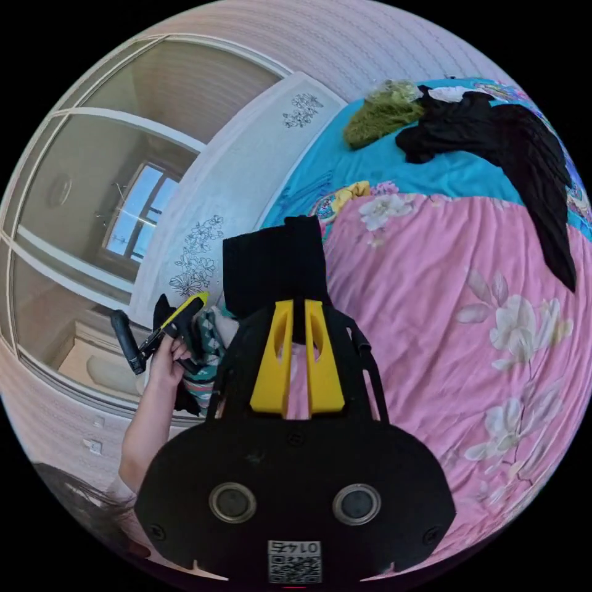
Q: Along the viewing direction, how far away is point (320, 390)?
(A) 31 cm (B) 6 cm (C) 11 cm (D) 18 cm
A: (B) 6 cm
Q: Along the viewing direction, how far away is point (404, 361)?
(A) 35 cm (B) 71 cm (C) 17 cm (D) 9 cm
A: (C) 17 cm
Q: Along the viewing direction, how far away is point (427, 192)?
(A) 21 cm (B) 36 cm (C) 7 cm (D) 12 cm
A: (A) 21 cm
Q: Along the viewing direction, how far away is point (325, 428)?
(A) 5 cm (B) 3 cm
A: (A) 5 cm
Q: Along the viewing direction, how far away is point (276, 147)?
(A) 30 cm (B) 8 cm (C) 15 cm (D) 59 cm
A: (D) 59 cm
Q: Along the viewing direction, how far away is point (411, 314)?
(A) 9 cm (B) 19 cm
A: (B) 19 cm
